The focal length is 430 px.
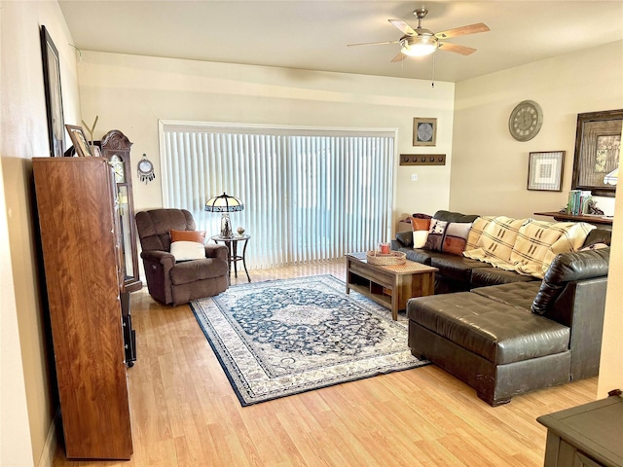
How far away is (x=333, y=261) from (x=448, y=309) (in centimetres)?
368

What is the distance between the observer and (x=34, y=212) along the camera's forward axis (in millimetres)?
2164

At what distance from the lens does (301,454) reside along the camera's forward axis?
7.15 feet

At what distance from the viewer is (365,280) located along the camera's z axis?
4.87 meters

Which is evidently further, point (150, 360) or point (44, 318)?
point (150, 360)

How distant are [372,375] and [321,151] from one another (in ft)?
13.2

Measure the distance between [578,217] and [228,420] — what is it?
431 centimetres

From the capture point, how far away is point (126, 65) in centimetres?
508

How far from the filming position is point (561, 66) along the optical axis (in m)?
5.23

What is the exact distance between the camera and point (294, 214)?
6.27 metres

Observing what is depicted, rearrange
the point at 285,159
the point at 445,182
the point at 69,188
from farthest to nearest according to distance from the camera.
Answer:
the point at 445,182 > the point at 285,159 > the point at 69,188

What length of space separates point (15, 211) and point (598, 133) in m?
5.51

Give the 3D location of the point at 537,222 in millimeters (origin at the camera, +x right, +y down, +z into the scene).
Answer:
(2330, -115, 4426)

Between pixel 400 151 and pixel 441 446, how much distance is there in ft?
17.2

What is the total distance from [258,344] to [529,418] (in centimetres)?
196

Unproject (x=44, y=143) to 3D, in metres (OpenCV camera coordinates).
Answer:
(-1.58, -0.53, 2.55)

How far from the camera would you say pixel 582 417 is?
4.64 ft

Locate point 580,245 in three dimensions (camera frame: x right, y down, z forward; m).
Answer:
(2.46, 0.11, 3.92)

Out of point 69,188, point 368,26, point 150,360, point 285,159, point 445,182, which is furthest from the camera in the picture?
point 445,182

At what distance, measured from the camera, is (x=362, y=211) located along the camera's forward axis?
22.2 ft

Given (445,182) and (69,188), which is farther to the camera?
(445,182)

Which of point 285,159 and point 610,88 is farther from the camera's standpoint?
point 285,159

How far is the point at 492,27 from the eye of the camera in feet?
13.7
